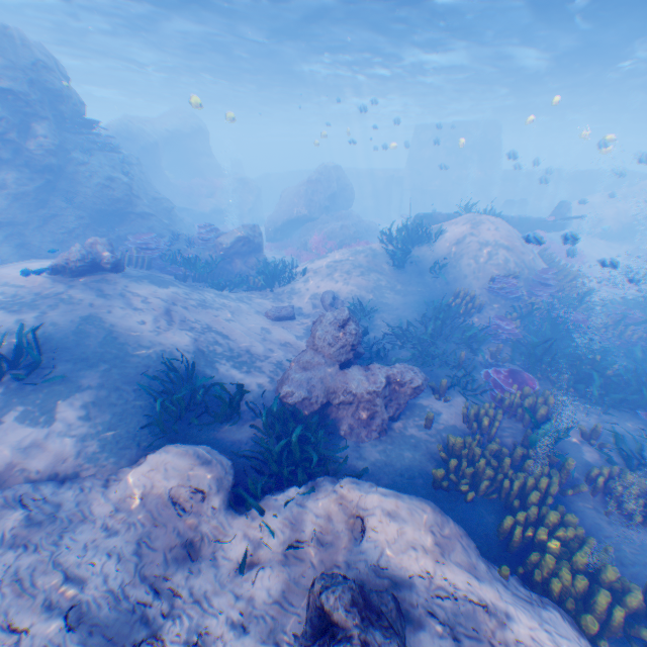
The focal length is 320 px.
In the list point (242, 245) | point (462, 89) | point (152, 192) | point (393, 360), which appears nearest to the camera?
point (393, 360)

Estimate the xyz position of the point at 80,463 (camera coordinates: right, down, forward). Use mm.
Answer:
(-4128, 2377, 5492)

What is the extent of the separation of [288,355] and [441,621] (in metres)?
6.91

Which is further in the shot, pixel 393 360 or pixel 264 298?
pixel 264 298

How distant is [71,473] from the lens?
5.35 metres

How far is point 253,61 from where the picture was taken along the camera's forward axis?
24484mm

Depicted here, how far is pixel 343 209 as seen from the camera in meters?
27.9

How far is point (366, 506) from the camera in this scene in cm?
481

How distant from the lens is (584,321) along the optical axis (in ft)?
38.2

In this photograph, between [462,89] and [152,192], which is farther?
[462,89]

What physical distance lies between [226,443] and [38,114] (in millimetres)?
14997

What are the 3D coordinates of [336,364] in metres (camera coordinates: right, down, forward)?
(0.30, 0.97, 7.65)

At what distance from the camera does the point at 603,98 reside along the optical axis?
3042 centimetres

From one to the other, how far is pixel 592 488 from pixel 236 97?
1781 inches

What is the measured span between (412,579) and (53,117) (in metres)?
18.9

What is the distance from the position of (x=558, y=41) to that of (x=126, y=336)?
27059 mm

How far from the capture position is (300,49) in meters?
21.6

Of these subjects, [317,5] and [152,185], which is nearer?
[317,5]

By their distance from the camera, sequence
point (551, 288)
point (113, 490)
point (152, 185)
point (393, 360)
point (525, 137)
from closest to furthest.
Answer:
point (113, 490)
point (393, 360)
point (551, 288)
point (152, 185)
point (525, 137)

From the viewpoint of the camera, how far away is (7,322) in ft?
23.6

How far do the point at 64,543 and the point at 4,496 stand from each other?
1.27 m

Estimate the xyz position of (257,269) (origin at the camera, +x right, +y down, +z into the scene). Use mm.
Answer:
(-3262, -2665, 15938)

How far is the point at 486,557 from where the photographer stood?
196 inches
